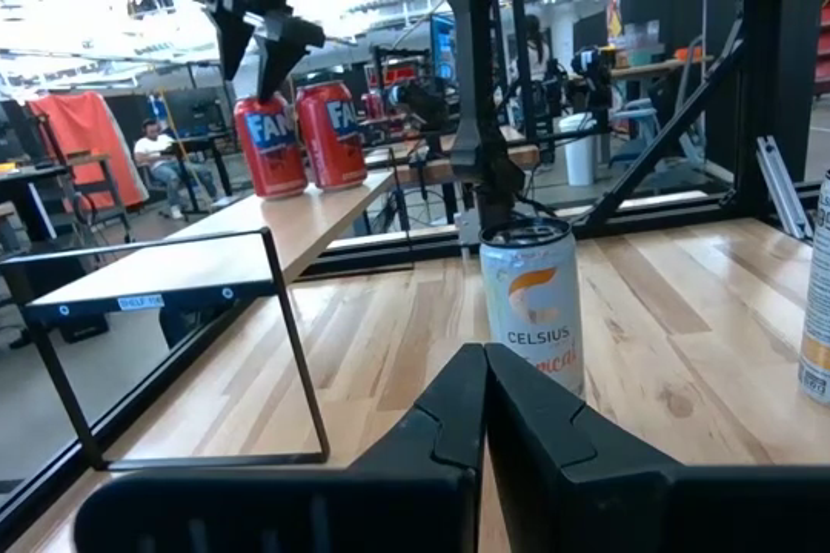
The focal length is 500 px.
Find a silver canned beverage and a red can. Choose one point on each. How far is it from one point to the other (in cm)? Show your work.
Silver canned beverage: at (527, 245), depth: about 27.8 cm
Red can: at (326, 112), depth: about 57.7 cm
Offset in the image plane: about 25.2 cm
Depth offset = 57.7 - 27.8 = 29.9 cm
Straight-line distance = sqrt(offset in the image plane^2 + depth offset^2) = sqrt(25.2^2 + 29.9^2) = 39.1 cm
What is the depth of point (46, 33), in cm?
380.1
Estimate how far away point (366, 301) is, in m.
0.655
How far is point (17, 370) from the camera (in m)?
2.817
